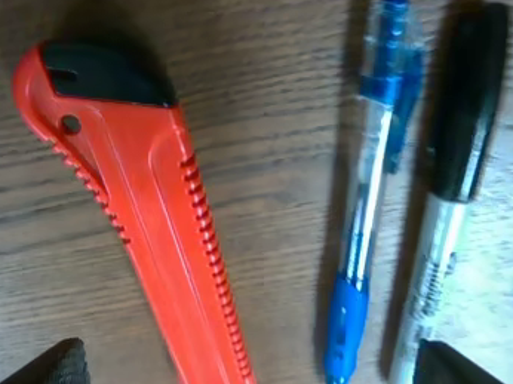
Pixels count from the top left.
Prompt: Splitting the image down the middle, would the left piece hold more or less of the orange cutter than the right piece?
(A) less
(B) more
Response: (B)

Prompt: Starting at the middle of the photo, does the path to the orange cutter head away from or towards the left border?
(A) away from
(B) towards
Response: (B)

